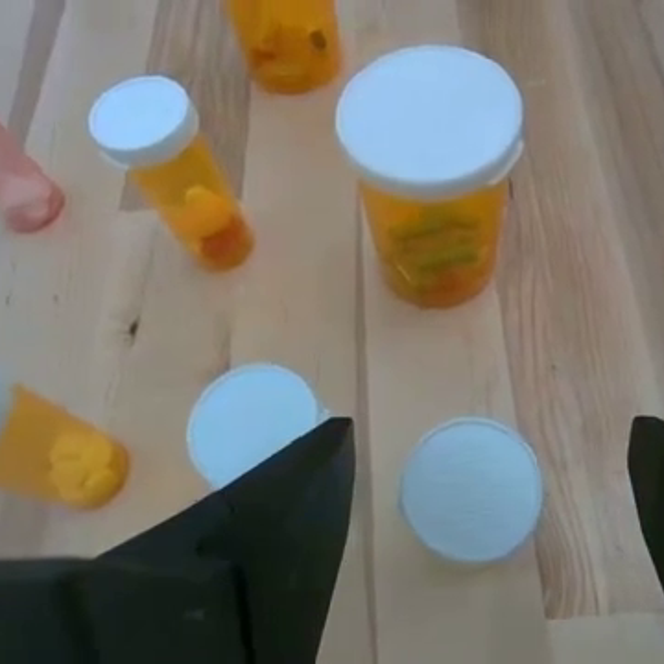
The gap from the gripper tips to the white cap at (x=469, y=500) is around 1.3 cm.
